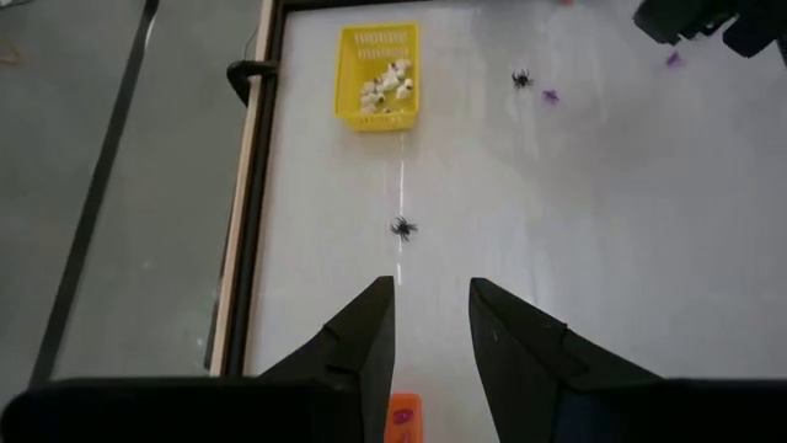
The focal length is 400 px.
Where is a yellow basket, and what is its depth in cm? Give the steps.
Location: (373, 43)
Edges: (336, 76), (418, 76)
Apparent span = 418 − 336 = 82 px
Physical span ≈ 11.7 cm
Distance = focal length × physical span / apparent span = 400 × 11.7 / 82 = 57.1 cm
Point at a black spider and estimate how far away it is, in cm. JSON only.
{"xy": [402, 228], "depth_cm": 51.9}
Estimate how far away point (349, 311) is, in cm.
8.3
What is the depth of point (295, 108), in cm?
59.9
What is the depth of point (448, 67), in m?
0.595
